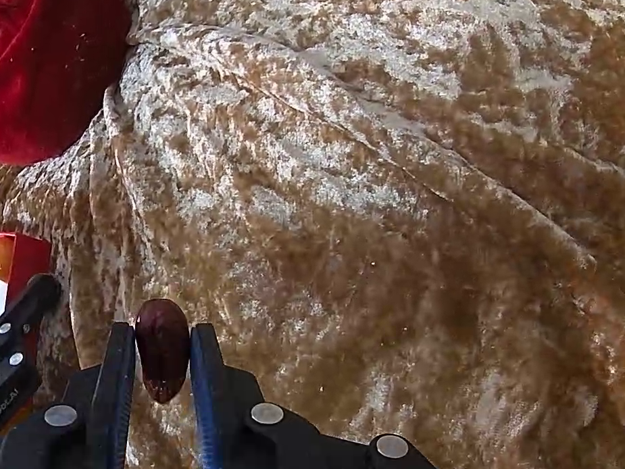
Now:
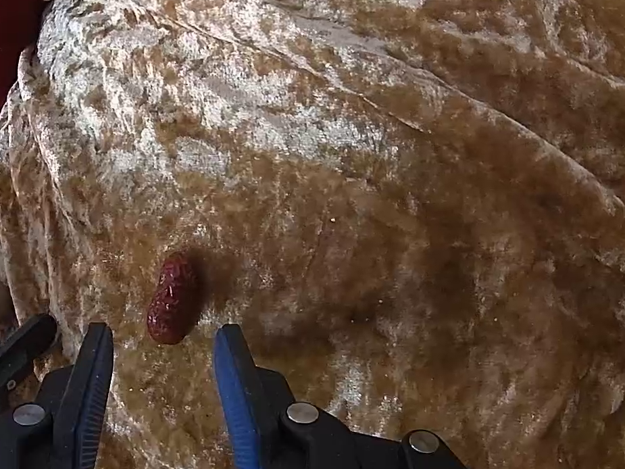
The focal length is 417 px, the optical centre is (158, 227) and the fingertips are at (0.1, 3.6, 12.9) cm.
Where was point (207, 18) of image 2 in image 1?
[288, 91]
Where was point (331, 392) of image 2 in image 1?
[360, 402]
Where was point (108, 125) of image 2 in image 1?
[190, 167]
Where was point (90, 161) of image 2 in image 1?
[172, 197]
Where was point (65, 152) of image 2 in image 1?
[150, 187]
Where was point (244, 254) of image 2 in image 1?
[299, 286]
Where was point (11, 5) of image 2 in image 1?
[101, 44]
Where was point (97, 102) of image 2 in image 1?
[181, 146]
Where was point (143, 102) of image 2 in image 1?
[224, 152]
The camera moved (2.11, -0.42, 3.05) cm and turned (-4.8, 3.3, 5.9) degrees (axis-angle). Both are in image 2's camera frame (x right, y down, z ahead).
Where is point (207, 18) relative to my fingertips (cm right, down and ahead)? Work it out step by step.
Match in image 1: (288, 91)
Lens distortion: too large to triangulate
Depth by eye ≈ 12.6 cm
Right of the camera ≈ 1.6 cm
Down from the camera ≈ -7.0 cm
From the fingertips = (right, down, depth) - fingertips = (1.6, -7.0, 12.6) - (0.1, 3.6, 12.9) = (1.5, -10.6, -0.3) cm
If I closed now, would that point be between the fingertips? no
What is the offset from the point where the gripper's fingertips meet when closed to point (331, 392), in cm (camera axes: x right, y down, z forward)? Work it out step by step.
Match in image 1: (360, 402)
Lens distortion: too large to triangulate
Depth by eye ≈ 11.1 cm
Right of the camera ≈ 5.2 cm
Down from the camera ≈ 5.0 cm
From the fingertips = (right, down, depth) - fingertips = (5.2, 5.0, 11.1) - (0.1, 3.6, 12.9) = (5.1, 1.4, -1.8) cm
If I closed now, would that point be between the fingertips? no
